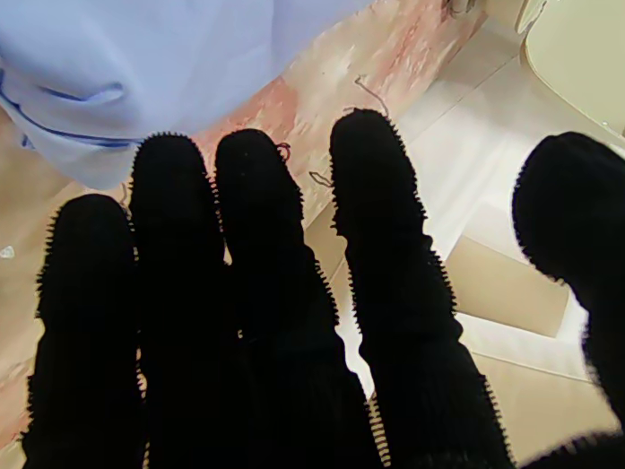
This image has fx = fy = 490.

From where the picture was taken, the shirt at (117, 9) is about 12.3 cm away.
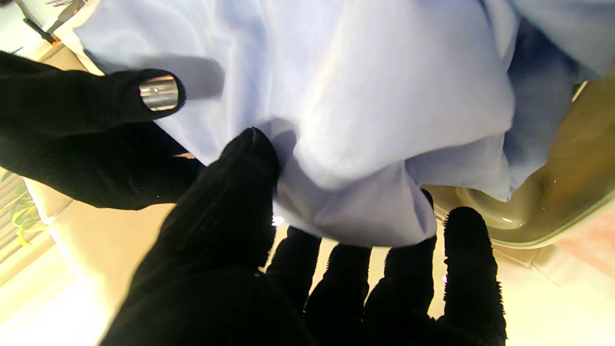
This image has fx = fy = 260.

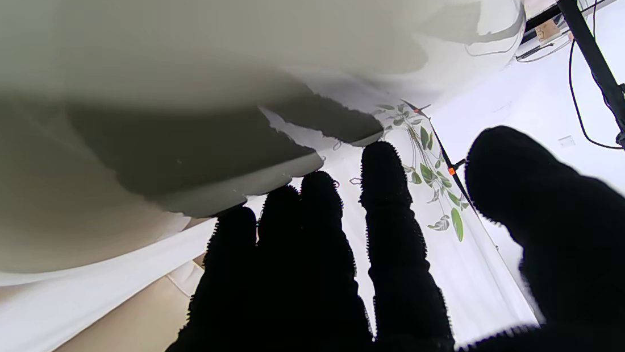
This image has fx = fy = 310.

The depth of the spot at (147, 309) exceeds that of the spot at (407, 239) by 21.9 cm.
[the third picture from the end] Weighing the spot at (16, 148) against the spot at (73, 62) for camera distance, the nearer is the spot at (73, 62).
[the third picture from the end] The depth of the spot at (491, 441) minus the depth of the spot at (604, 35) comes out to -50.3 cm.
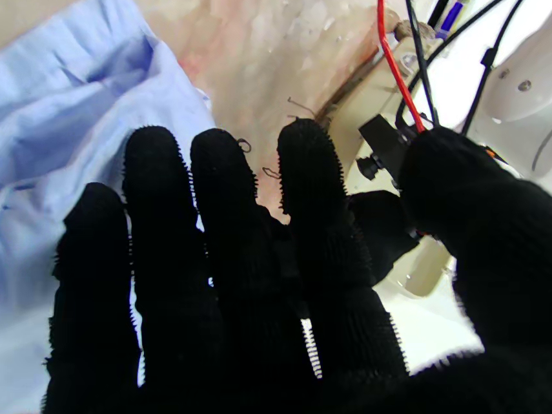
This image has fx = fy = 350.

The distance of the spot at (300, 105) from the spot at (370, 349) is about 29.4 cm.
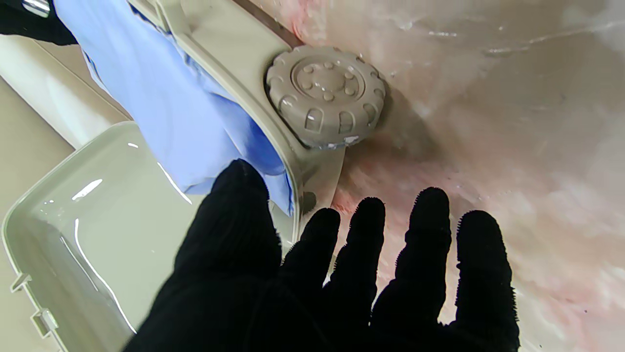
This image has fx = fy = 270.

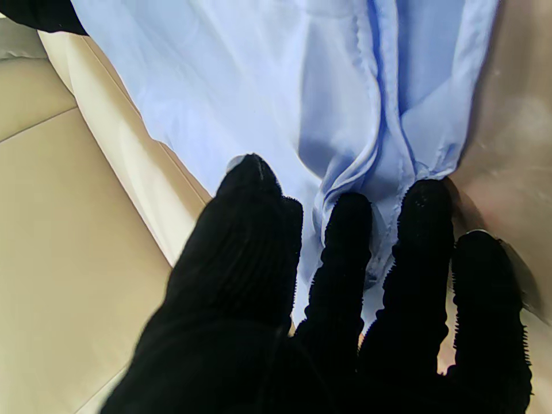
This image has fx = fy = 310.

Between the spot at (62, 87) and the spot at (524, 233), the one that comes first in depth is the spot at (524, 233).
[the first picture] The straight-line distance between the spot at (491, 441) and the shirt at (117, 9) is 12.9 cm.
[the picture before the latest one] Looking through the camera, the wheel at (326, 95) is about 11.8 cm away.
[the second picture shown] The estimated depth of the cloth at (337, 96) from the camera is 7.4 cm.
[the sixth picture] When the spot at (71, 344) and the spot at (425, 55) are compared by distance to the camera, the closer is the spot at (425, 55).
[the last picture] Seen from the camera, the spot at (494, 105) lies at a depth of 8.8 cm.
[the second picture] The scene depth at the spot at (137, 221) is 34.3 cm.
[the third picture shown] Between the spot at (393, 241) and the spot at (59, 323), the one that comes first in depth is the spot at (393, 241).
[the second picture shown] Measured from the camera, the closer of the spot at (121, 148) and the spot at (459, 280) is the spot at (459, 280).
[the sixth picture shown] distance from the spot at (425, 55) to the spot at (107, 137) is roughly 51.6 cm
